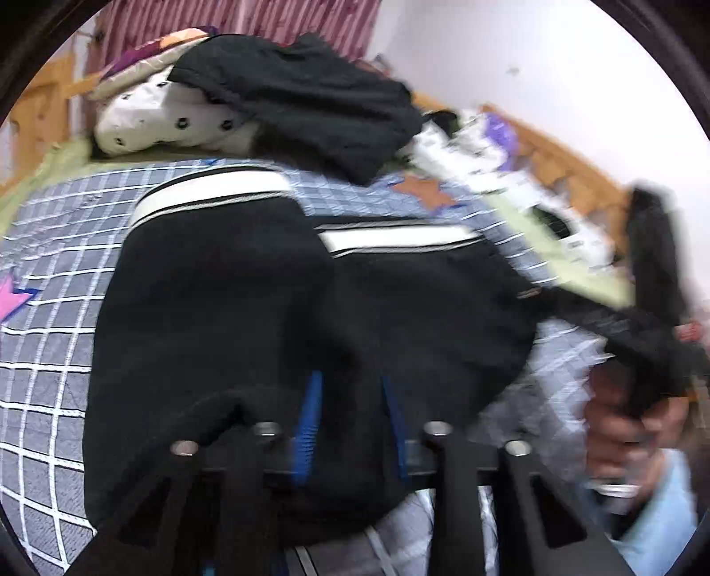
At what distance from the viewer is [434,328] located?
232 millimetres

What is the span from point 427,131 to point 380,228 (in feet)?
2.829

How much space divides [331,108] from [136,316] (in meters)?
0.453

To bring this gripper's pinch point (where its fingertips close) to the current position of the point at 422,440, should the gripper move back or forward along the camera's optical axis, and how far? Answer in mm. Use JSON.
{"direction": "back", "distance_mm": 57}

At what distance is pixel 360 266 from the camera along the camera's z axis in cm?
25.2

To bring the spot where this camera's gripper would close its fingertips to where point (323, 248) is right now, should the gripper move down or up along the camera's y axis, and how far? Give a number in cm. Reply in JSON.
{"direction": "up", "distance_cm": 8.2}

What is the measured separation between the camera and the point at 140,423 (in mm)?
103

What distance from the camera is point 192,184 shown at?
21.2cm

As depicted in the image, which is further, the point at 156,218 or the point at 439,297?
the point at 439,297

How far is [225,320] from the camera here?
0.521 feet

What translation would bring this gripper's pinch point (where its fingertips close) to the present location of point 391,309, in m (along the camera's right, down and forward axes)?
(0.035, -0.033, 0.103)

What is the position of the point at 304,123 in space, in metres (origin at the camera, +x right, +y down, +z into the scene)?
(-0.078, -0.311, 0.382)

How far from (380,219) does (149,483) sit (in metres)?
0.326

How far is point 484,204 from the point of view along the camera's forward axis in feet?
1.813

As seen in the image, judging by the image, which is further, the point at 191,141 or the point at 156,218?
the point at 191,141

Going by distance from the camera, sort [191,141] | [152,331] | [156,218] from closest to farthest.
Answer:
[152,331], [156,218], [191,141]

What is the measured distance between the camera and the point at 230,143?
44.0 centimetres

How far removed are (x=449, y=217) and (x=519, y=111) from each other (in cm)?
126.7

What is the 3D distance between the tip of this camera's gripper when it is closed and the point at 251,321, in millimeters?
74

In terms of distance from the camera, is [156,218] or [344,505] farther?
[156,218]

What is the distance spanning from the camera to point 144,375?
12.1 centimetres

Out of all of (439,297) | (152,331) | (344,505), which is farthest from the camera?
(439,297)

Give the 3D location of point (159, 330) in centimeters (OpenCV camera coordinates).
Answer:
(-12.1, 1.4, 14.2)

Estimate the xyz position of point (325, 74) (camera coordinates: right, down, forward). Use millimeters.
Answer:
(-49, -445, 377)

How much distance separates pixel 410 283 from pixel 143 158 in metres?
0.582

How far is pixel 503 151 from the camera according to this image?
3.402 feet

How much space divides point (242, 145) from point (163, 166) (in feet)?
0.592
